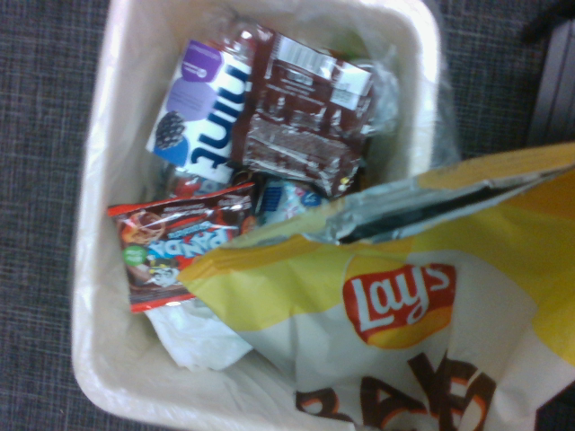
**Is the surface at (115, 124) more than 60 cm from where the picture was taken? Reply YES or NO.**
NO

**So how far away from us is the bin seen at (95, 269) in this picture? Reply in plain English.**
In camera coordinates, the bin seen at (95, 269) has a depth of 36.2 cm.

**For the surface at (132, 334) and the surface at (25, 366), which is farther from the camera? Reply in plain English.**
From the camera's viewpoint, the farther of the surface at (132, 334) and the surface at (25, 366) is the surface at (25, 366).

**Along the viewing direction, how far away is the surface at (287, 73)? Reply in plain English.**
The camera sees the surface at (287, 73) at a depth of 37.9 cm.

**Find out if the surface at (432, 82) is farther than 27 cm from the camera
Reply YES or NO.**
YES

**Tell me the distance between the camera and the surface at (202, 53). Reply in plain English.**
The distance from the camera to the surface at (202, 53) comes out to 37.7 cm.

**Determine the distance from the bin seen at (95, 269) to the surface at (432, 82). Reply in plain English.**
The vector from the bin seen at (95, 269) to the surface at (432, 82) has a length of 24.8 cm.

**how far away is the surface at (153, 223) from the camera in this shot
Reply in plain English.**
From where the picture was taken, the surface at (153, 223) is about 38.1 cm away.

